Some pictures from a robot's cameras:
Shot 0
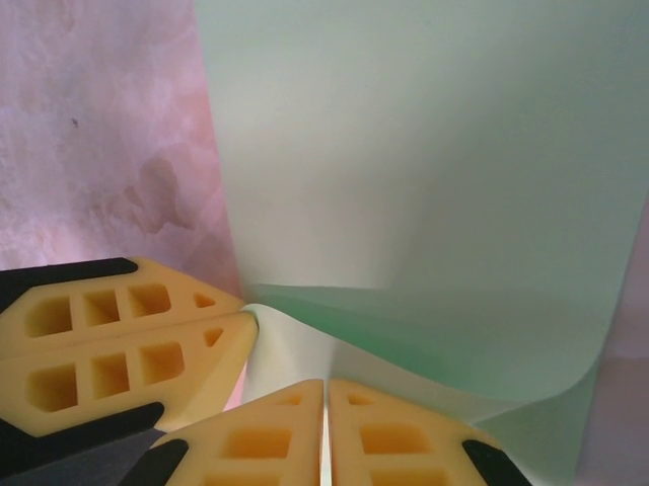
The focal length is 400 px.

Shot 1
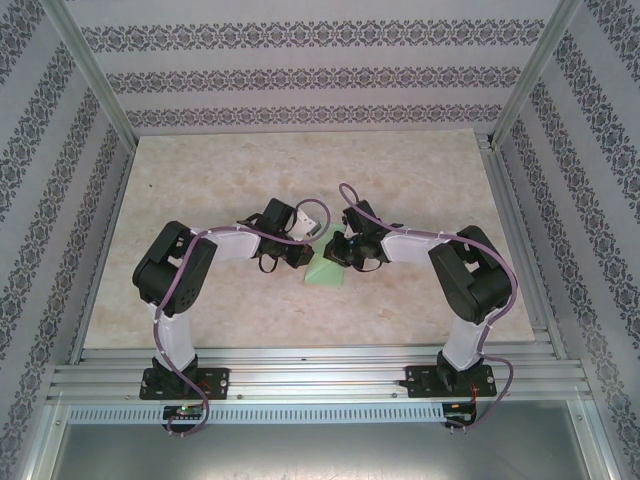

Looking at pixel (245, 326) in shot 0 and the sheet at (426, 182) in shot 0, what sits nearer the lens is the sheet at (426, 182) in shot 0.
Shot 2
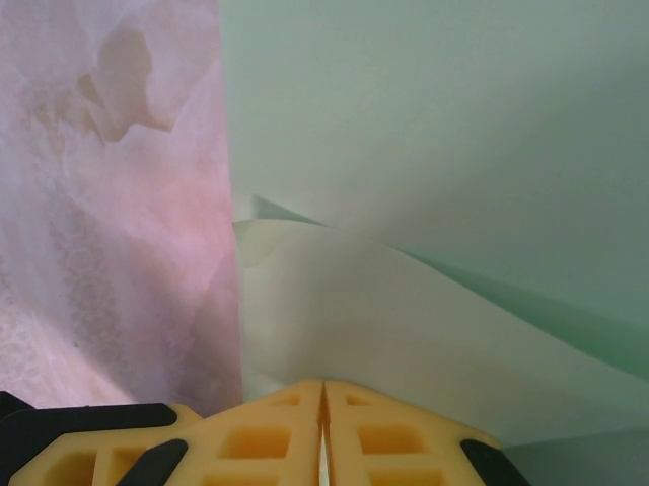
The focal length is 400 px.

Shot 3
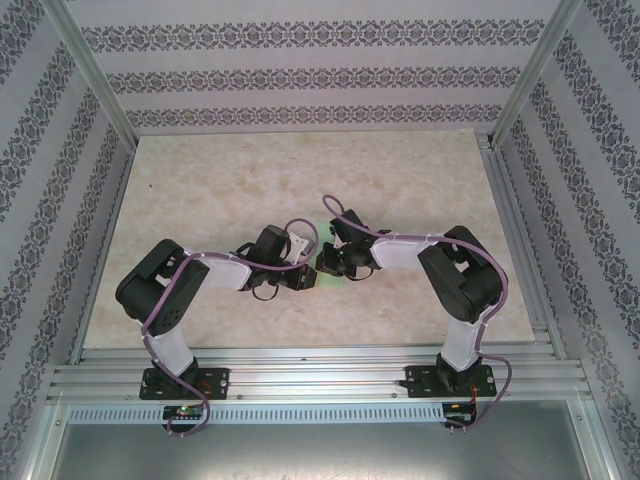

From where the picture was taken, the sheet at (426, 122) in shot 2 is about 6cm away.
